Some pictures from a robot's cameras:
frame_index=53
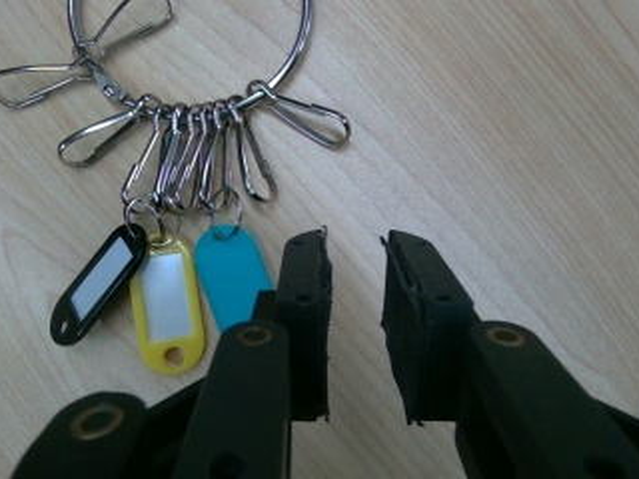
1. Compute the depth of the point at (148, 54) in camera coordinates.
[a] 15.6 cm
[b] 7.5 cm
a
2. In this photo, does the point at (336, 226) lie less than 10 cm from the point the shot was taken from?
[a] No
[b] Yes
a
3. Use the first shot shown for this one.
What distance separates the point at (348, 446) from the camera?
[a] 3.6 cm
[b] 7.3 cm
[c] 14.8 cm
c
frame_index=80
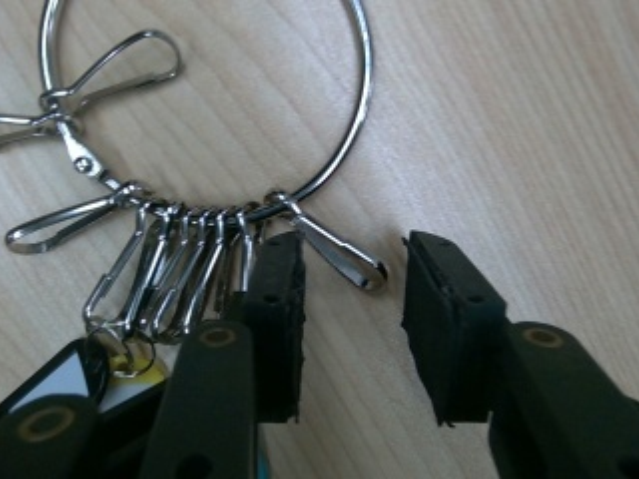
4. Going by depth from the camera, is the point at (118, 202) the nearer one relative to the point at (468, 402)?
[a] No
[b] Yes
a
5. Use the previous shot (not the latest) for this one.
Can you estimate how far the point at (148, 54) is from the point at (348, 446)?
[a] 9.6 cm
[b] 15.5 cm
b
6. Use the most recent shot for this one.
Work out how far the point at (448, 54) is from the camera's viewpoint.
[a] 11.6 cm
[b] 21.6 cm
a
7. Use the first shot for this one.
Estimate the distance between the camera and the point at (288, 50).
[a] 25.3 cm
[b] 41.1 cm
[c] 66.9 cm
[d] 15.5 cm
d
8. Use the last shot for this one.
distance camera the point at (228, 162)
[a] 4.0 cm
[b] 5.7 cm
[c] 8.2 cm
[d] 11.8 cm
d
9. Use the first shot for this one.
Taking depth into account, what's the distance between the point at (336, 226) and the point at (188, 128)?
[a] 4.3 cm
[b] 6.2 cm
b
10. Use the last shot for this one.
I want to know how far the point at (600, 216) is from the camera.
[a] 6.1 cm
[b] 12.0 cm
b
